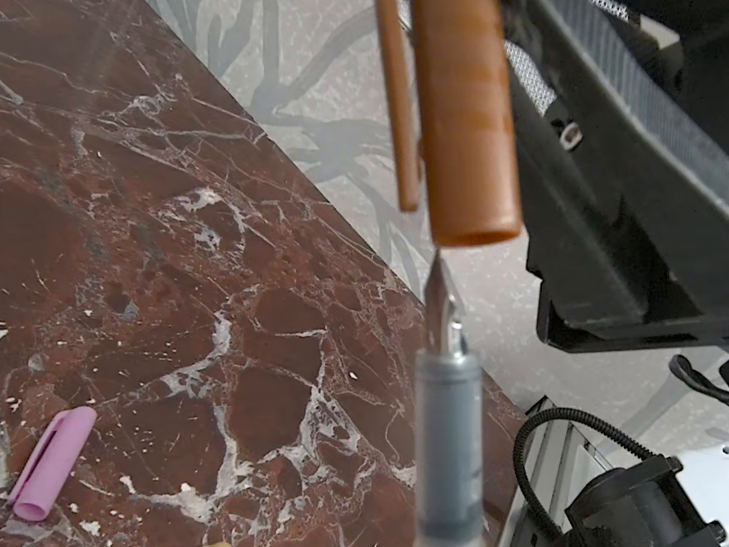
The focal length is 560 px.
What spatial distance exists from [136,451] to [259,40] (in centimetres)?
57.5

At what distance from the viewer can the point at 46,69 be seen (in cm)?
51.7

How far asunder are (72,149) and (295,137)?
1.115 ft

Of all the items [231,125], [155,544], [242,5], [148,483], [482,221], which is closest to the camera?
[482,221]

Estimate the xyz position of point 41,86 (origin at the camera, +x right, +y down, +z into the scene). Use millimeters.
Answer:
(-243, -131, 499)

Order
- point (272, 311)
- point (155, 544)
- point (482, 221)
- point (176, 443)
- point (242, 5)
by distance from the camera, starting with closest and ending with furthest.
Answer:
point (482, 221) → point (155, 544) → point (176, 443) → point (272, 311) → point (242, 5)

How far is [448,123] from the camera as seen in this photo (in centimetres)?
7.9

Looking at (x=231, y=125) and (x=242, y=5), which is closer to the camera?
(x=231, y=125)

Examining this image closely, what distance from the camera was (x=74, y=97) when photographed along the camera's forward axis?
0.51 m

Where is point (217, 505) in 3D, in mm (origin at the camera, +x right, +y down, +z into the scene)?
(-81, 124, 321)

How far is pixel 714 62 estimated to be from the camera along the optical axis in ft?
0.35

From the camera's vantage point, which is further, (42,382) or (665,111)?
(42,382)

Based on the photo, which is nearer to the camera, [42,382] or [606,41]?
[606,41]

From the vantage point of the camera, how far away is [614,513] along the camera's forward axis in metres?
0.33

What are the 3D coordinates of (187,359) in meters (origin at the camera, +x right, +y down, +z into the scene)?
(-0.112, 0.055, 0.385)

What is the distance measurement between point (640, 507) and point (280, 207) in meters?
0.43

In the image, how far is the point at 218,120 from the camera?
2.117 feet

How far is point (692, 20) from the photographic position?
4.11 inches

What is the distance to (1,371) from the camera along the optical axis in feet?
1.02

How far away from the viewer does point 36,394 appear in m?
0.31

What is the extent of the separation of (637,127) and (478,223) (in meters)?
0.03

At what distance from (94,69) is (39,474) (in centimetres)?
39.2

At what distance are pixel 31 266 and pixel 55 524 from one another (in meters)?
0.15
